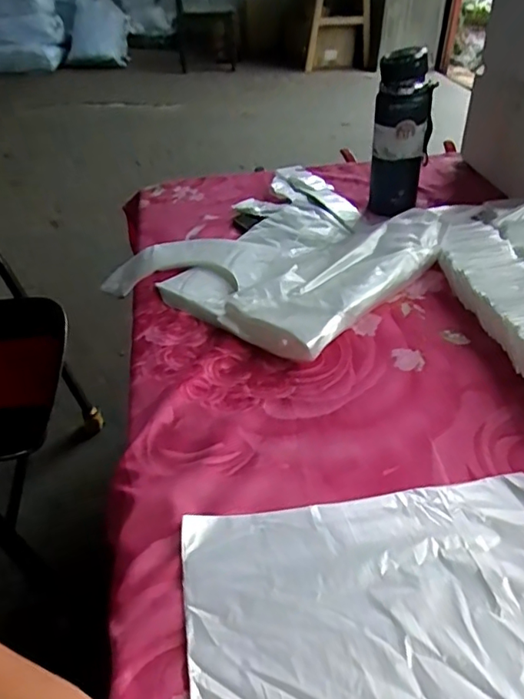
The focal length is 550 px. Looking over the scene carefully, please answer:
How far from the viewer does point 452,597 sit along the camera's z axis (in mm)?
411

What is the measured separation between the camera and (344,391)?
1.934 feet

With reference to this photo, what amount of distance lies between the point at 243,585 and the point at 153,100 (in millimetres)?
2340

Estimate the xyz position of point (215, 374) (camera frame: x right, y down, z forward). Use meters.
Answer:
(-0.053, 0.028, 0.619)

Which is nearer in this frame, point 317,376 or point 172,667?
point 172,667

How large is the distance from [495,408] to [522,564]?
175 mm

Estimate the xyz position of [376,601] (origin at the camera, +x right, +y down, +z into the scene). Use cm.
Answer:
(8.6, 18.8, 40.9)

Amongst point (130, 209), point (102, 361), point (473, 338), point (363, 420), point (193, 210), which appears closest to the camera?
point (363, 420)

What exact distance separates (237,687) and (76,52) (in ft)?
6.33

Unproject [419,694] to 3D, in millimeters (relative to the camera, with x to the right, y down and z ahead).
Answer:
(104, 228, 361)

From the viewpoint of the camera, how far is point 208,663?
0.38 meters

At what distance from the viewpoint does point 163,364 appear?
25.25 inches

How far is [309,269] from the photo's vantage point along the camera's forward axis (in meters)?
0.71

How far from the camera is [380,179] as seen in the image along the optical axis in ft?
2.79

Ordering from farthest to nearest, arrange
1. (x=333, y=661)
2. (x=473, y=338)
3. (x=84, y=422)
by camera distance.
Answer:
(x=84, y=422) → (x=473, y=338) → (x=333, y=661)

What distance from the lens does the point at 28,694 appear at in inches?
10.26

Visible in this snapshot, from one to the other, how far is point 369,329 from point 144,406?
28.2 centimetres

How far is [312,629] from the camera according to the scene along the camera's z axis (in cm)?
39.6

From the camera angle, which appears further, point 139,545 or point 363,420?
point 363,420

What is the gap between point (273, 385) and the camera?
60.3cm

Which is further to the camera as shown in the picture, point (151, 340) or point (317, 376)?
point (151, 340)

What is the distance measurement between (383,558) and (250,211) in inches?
24.29

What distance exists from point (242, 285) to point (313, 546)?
37.0 centimetres
